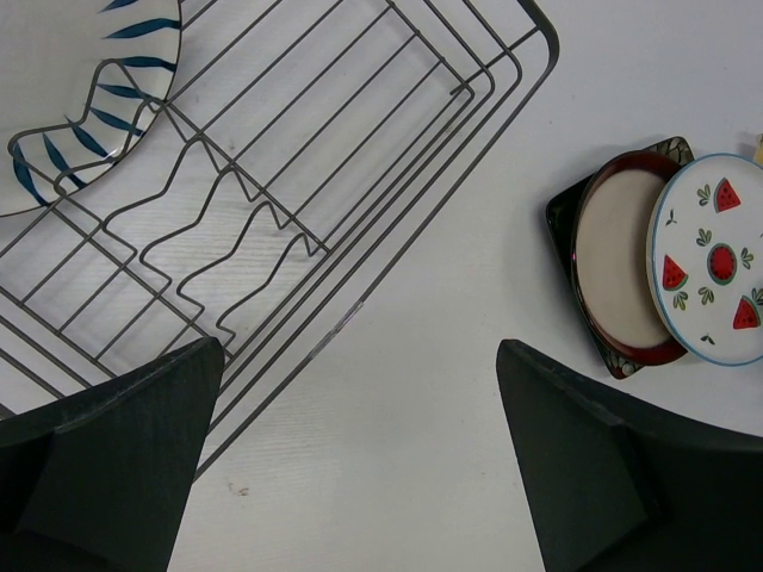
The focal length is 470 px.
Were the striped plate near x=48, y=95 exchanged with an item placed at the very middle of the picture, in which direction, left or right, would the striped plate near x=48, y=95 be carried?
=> right
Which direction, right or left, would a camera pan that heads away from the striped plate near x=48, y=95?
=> right
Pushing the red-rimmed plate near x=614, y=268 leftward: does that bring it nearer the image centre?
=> yes
